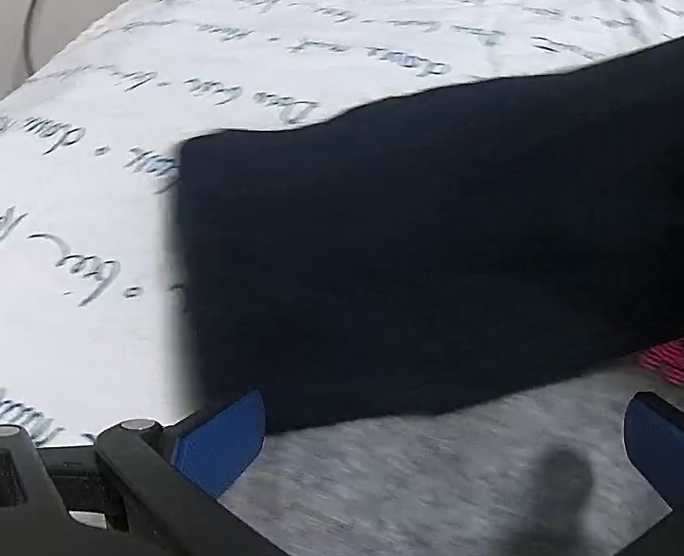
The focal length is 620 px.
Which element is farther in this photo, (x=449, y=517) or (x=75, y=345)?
(x=75, y=345)

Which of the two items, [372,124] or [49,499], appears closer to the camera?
[49,499]

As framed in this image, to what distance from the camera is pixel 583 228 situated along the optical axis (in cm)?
19.9

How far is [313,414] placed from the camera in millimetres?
172

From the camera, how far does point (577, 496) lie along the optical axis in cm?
15.3

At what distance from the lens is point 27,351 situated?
0.652ft

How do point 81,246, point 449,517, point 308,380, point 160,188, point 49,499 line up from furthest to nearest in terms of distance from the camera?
point 160,188
point 81,246
point 308,380
point 449,517
point 49,499

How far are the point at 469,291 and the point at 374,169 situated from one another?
0.205ft

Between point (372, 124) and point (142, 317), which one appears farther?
point (372, 124)

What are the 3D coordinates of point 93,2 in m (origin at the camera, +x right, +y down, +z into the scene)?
(-0.360, -0.370, 0.755)

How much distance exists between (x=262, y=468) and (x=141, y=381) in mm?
56

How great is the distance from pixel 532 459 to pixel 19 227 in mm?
221

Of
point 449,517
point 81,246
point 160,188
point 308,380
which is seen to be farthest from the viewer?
point 160,188

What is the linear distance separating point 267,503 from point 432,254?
3.98 inches

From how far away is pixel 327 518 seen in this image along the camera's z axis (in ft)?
0.494

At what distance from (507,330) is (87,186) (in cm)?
19.1

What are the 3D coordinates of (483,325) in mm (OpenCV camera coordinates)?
(44, 15, 192)

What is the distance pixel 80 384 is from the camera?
19.0 centimetres

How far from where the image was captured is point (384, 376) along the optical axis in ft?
0.594

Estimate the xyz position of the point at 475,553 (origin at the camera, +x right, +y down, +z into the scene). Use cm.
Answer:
(3.2, 7.0, 14.5)

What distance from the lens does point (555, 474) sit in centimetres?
15.9

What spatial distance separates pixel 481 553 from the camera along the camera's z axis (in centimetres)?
14.4

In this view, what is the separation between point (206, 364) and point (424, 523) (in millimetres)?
83
